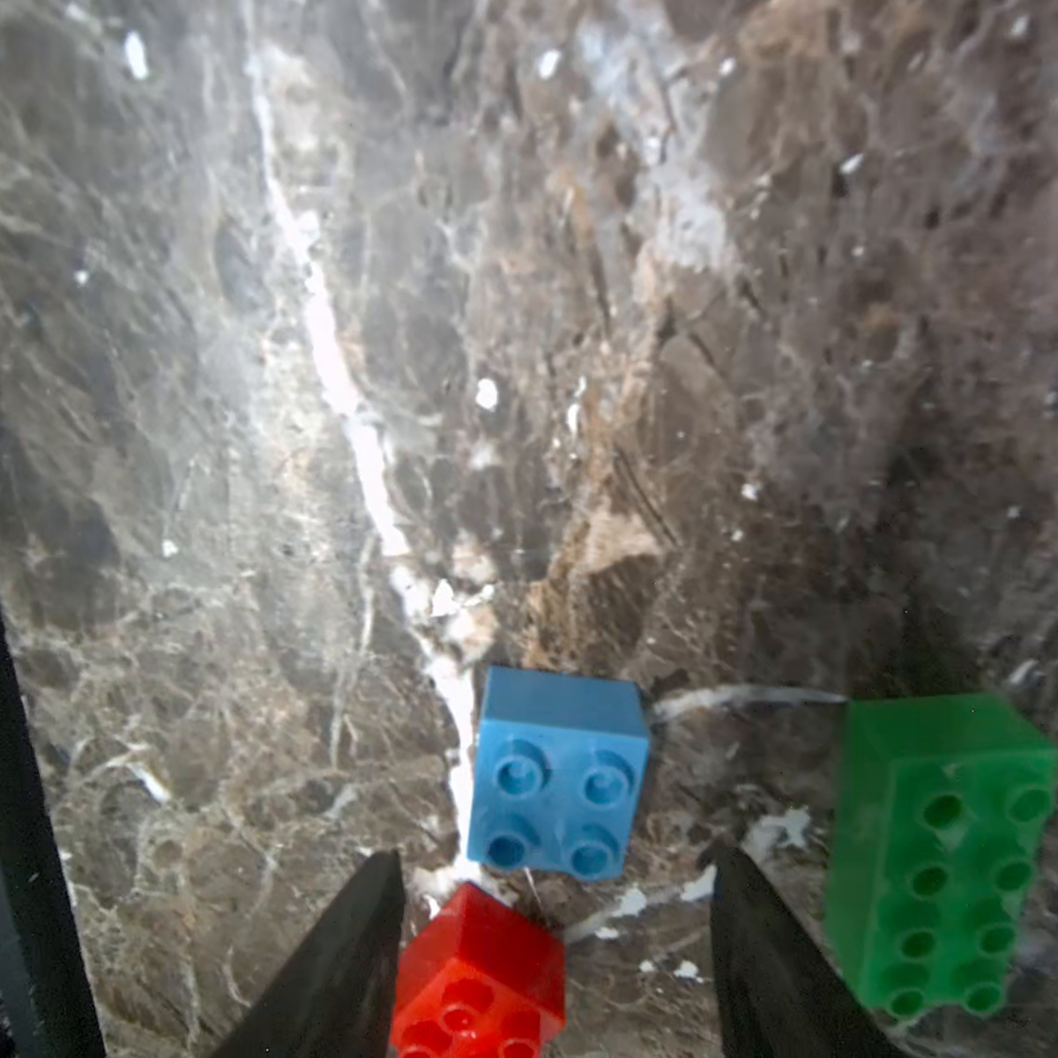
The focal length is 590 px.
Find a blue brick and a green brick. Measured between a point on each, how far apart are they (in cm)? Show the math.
Blue brick: at (562, 733), depth ≈ 11.1 cm
Green brick: at (950, 769), depth ≈ 11.2 cm
Gap in the image plane ≈ 7.3 cm
Depth gap = 11.2 - 11.1 = 0.1 cm
Distance = sqrt(gap in the image plane^2 + depth gap^2) = sqrt(7.3^2 + 0.1^2) = 7.3 cm
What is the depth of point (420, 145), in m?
0.097
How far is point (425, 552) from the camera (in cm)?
11.9
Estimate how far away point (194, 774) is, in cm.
13.6
